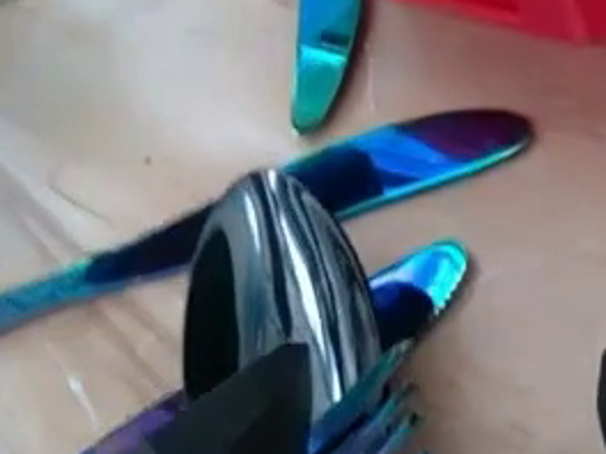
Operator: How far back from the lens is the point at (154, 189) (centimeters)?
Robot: 19.5 cm.
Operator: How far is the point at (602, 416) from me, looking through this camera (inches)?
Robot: 3.9 in.
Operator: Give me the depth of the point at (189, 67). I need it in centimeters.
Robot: 21.4 cm.
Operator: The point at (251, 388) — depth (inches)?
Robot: 3.4 in.
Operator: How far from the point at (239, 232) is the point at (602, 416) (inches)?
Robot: 2.5 in.
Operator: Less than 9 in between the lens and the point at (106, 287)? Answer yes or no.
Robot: Yes.
